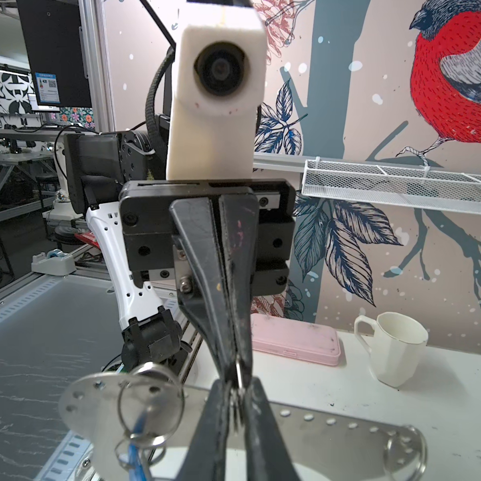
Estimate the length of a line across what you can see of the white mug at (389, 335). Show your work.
Physical span ≈ 12.3 cm
Edge pixels: (371, 372), (401, 314)
Span in the image = √((401 − 371)² + (372 − 314)²) = 65 px
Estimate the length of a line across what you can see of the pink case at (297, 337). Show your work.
Physical span ≈ 8.4 cm
Edge pixels: (293, 358), (301, 321)
Span in the image = √((301 − 293)² + (358 − 321)²) = 38 px
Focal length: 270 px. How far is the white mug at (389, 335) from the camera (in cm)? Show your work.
Depth = focal length × physical span ÷ span in the image = 270 × 12.3 ÷ 65 = 51.1 cm
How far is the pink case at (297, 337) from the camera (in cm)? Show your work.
Depth = focal length × physical span ÷ span in the image = 270 × 8.4 ÷ 38 = 59.7 cm
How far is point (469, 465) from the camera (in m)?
0.40
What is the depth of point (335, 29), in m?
0.53
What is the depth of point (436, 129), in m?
0.55
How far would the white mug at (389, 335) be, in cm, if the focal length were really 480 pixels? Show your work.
Depth = focal length × physical span ÷ span in the image = 480 × 12.3 ÷ 65 = 90.8 cm
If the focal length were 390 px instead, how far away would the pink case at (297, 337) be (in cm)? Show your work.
Depth = focal length × physical span ÷ span in the image = 390 × 8.4 ÷ 38 = 86.2 cm
